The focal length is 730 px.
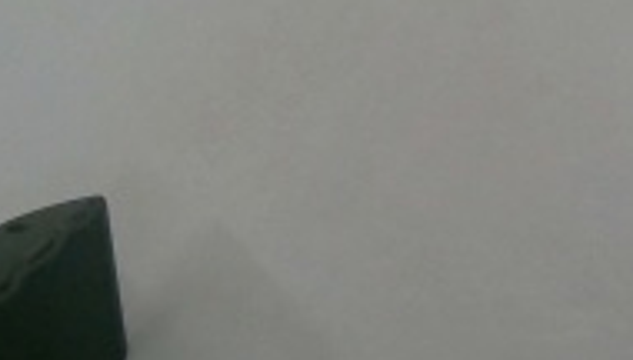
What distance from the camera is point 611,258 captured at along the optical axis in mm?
98

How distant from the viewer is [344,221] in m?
0.10

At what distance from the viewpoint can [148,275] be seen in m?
0.10

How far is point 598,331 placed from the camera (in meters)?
0.09

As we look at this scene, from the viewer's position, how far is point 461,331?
0.315 feet

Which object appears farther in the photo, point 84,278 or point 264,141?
point 264,141

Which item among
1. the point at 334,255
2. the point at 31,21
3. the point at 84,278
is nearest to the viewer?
the point at 84,278

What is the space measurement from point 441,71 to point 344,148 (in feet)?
0.07

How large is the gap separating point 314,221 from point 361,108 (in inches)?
0.79

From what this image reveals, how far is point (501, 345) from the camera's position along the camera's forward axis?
0.09 m

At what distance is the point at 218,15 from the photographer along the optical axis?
124 mm

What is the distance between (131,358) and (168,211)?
21mm

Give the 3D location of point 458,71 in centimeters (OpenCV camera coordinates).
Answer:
(2.3, -1.7, 11.4)

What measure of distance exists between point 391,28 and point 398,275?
0.139 feet

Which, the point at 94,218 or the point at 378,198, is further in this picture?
the point at 378,198

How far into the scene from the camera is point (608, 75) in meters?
0.11

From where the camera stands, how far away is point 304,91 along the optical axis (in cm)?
11.5

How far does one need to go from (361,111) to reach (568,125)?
32 millimetres

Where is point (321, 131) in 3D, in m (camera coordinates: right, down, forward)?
(0.001, -0.007, 0.112)

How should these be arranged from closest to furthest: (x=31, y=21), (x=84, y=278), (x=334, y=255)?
(x=84, y=278), (x=334, y=255), (x=31, y=21)

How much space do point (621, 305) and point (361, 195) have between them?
4.0 centimetres

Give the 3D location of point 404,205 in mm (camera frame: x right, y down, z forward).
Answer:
(13, 4, 105)

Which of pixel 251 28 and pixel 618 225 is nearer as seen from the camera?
pixel 618 225
